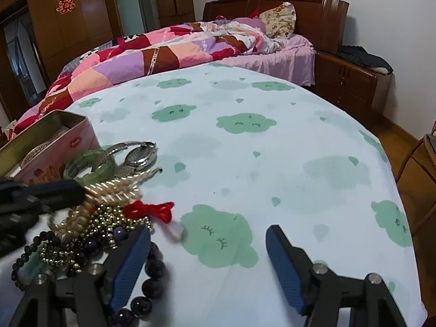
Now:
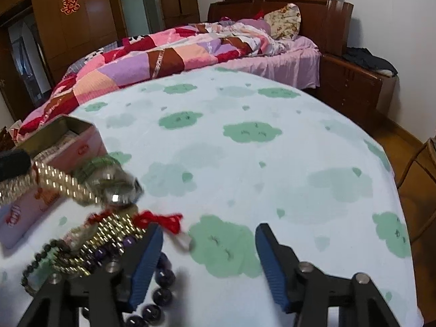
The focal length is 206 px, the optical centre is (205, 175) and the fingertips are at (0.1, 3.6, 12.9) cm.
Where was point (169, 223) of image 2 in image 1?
[160, 212]
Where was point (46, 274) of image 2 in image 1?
[36, 268]
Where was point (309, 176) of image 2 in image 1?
[305, 165]
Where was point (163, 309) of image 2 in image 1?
[154, 302]
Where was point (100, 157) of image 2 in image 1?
[92, 150]
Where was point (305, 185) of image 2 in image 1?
[301, 174]
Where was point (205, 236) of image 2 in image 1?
[198, 226]
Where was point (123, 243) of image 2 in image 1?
[113, 234]
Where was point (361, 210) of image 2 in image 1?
[359, 199]
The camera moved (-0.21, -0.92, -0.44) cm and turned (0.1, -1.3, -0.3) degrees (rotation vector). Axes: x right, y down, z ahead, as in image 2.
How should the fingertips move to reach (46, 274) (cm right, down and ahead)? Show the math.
Same point in image 1: (36, 268)
Lens distortion: too large to triangulate
Estimated depth ≈ 13.0 cm
Right of the camera ≈ -14.7 cm
Down from the camera ≈ 9.2 cm
From the fingertips = (right, down, depth) - fingertips = (-14.7, 9.2, 13.0) - (0.1, 3.6, 12.9) = (-14.8, 5.6, 0.1) cm
Between the fingers? no
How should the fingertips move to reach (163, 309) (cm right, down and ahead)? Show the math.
Same point in image 1: (154, 302)
Lens distortion: too large to triangulate
Estimated depth ≈ 11.2 cm
Right of the camera ≈ -2.8 cm
Down from the camera ≈ 8.8 cm
From the fingertips = (right, down, depth) - fingertips = (-2.8, 8.8, 11.2) - (0.1, 3.6, 12.9) = (-2.9, 5.2, -1.7) cm
Between the fingers? no
